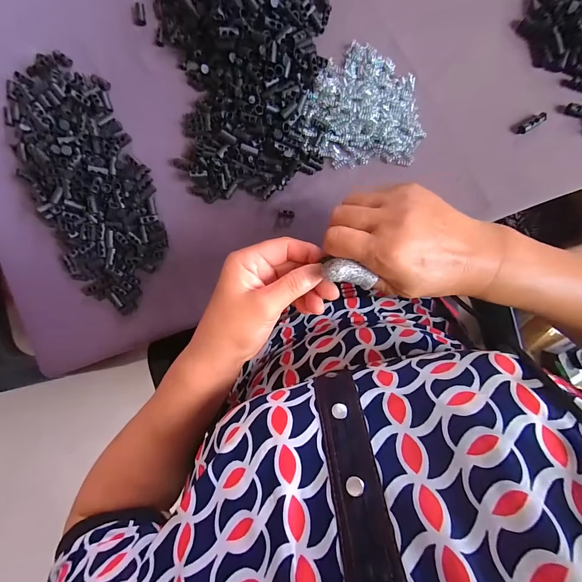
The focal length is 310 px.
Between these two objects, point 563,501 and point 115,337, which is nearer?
point 563,501

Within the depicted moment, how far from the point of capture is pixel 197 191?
337 mm

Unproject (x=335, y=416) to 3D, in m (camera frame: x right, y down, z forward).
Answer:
(0.029, 0.084, 0.210)

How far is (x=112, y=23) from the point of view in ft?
1.137

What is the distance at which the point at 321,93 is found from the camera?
1.048ft

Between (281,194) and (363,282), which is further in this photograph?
(281,194)

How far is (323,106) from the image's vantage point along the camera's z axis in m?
0.323

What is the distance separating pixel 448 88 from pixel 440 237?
0.665 ft

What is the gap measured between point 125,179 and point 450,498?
0.386 meters

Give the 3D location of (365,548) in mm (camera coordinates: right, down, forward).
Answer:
(38, 132, 161)

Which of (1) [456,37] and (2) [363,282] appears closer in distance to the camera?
(2) [363,282]

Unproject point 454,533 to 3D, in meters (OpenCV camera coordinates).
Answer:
(0.082, 0.122, 0.158)

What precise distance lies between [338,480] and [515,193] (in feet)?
1.053

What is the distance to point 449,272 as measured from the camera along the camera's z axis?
0.225 metres

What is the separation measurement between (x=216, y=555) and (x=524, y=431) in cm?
19.0

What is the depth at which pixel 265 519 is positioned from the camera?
0.186 meters

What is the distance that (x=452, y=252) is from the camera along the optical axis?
0.722ft

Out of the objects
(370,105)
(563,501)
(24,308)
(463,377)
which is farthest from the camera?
(24,308)

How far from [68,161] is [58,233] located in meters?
0.077

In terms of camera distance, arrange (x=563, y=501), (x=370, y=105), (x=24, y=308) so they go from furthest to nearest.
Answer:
(x=24, y=308) → (x=370, y=105) → (x=563, y=501)

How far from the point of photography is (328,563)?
16.4cm

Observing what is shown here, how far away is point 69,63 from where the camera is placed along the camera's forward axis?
34.3 cm

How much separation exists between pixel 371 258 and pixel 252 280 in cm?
9.1
